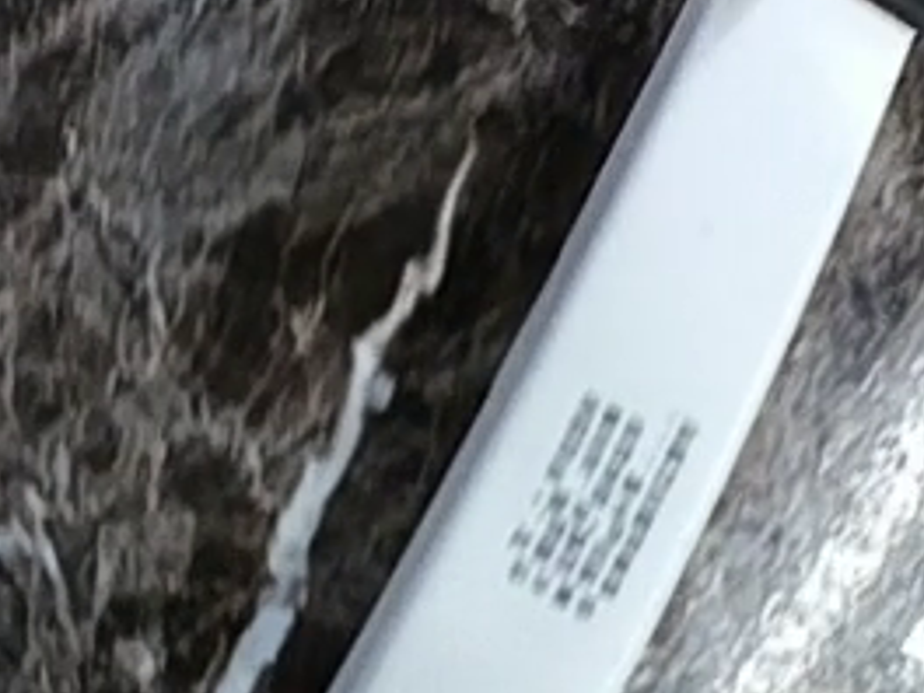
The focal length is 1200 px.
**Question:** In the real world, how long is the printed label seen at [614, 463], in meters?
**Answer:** Looks like 0.025 meters.

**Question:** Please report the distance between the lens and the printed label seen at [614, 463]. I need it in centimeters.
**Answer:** Maybe 14.0 centimeters.

